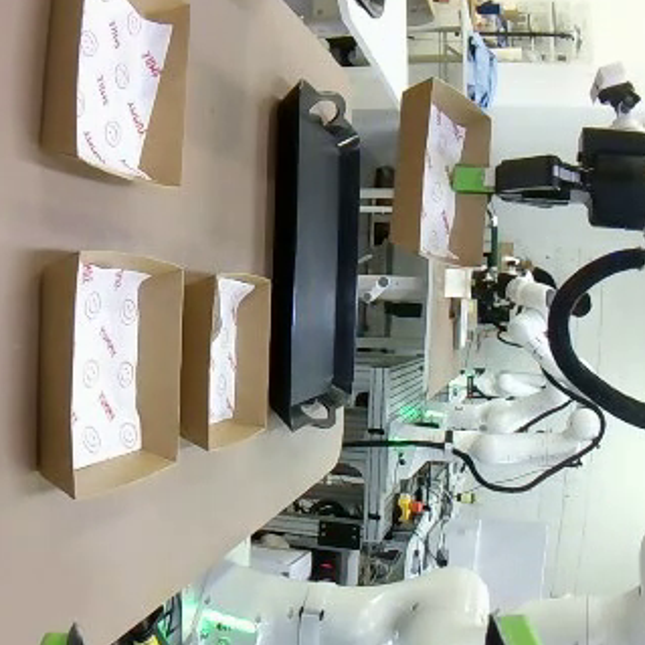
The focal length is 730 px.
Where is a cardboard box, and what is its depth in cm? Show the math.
Location: (162, 288)
Opposite edges: (107, 491), (113, 254)
Span in pixels = √((113 − 107)² + (491 − 254)²) = 237 px
True span ≈ 15.5 cm
Depth = focal length × true span / span in pixels = 730 × 15.5 / 237 = 47.7 cm
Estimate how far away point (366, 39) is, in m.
1.192
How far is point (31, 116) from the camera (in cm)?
38.2
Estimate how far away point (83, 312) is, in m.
0.453
